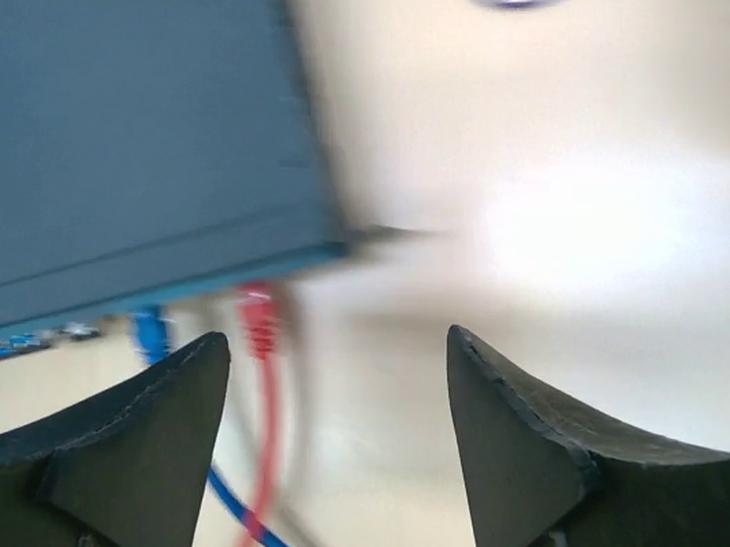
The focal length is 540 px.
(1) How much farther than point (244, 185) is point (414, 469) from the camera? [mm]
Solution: 39 mm
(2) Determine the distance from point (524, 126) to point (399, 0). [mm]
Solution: 70 mm
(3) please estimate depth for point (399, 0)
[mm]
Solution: 213 mm
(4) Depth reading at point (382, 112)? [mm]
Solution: 217 mm
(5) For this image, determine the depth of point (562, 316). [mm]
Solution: 210 mm
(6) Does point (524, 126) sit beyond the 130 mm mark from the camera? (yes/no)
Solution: Yes
